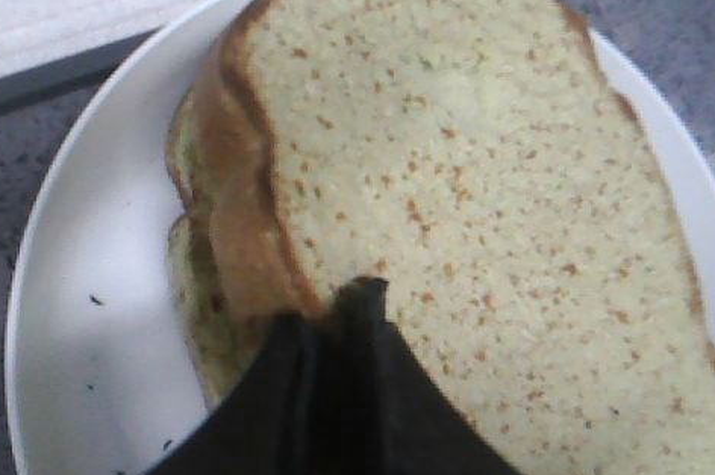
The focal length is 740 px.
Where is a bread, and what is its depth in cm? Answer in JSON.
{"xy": [406, 121], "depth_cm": 14.2}
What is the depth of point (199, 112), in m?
0.143
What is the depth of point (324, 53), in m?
0.136
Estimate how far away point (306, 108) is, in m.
0.131
